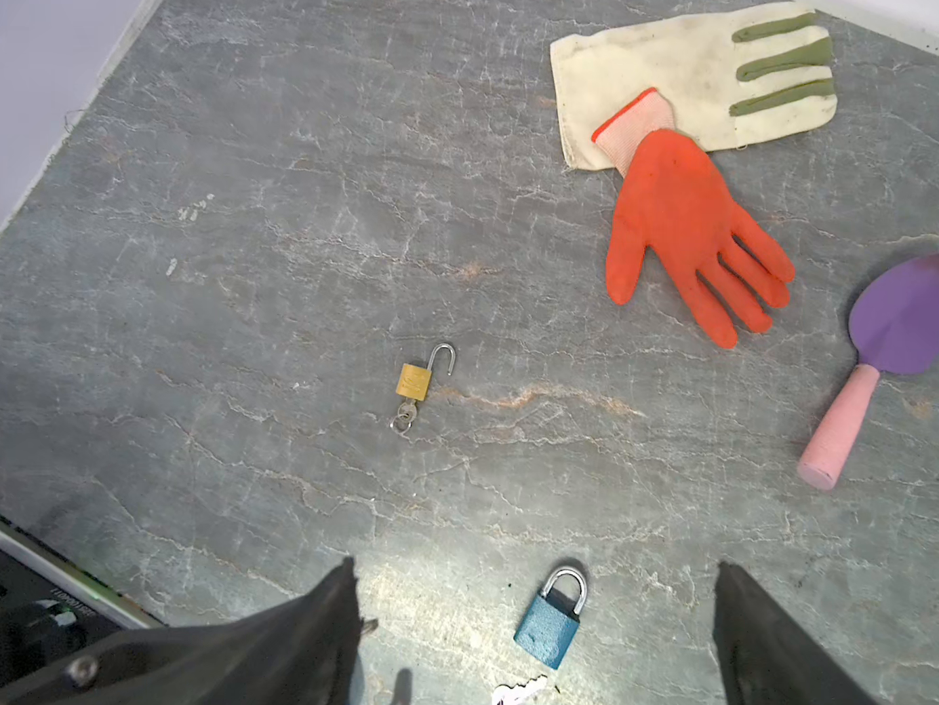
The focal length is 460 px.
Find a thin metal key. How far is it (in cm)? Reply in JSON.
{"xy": [508, 697], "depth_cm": 33.5}
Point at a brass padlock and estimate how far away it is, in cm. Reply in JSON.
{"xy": [413, 384], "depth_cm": 37.4}
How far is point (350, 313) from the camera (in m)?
0.40
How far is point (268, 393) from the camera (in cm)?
38.7
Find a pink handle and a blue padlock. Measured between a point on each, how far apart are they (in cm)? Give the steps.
Pink handle: at (828, 449), depth: about 32.9 cm
Blue padlock: at (548, 627), depth: about 33.2 cm
Offset in the image plane: about 23.5 cm
Depth offset = 33.2 - 32.9 = 0.3 cm
Straight-line distance = sqrt(offset in the image plane^2 + depth offset^2) = sqrt(23.5^2 + 0.3^2) = 23.5 cm
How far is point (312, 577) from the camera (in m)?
0.36
